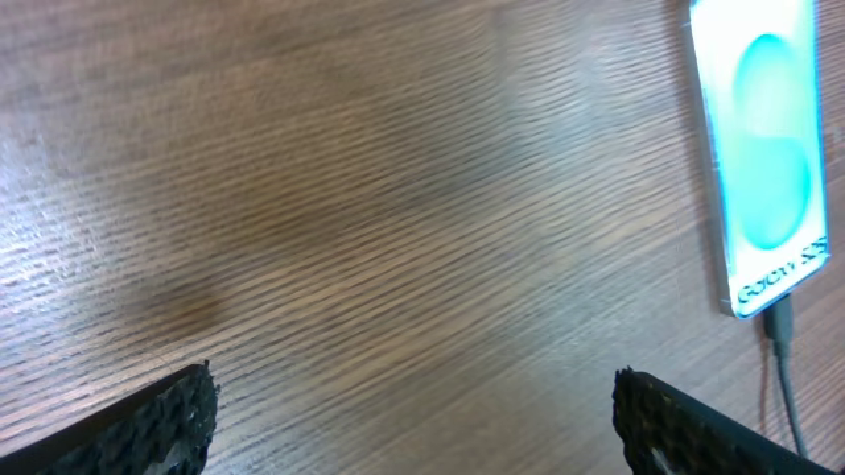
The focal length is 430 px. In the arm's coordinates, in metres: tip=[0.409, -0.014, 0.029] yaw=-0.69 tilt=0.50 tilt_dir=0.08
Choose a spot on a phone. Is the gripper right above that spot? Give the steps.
Phone: pixel (749, 37)
Where the gripper would land: (373, 334)
Error right in the image ~ 0.153 m
Error up in the image ~ 0.105 m
Image right, in the arm's axes = (cos(yaw), sin(yaw)) = (cos(-0.69), sin(-0.69)) = (0.771, -0.637)
Image up, in the arm's axes = (-sin(yaw), cos(yaw)) = (0.637, 0.771)
Move = error right * image right + error up * image up = 0.153 * (0.771, -0.637) + 0.105 * (0.637, 0.771) = (0.185, -0.017) m
Goal = tip + move = (0.409, -0.014) + (0.185, -0.017) = (0.594, -0.031) m
Length of the move = sqrt(0.185**2 + (-0.017)**2) = 0.186 m
Lined up (within 0.02 m)? 0.186 >= 0.02, so no
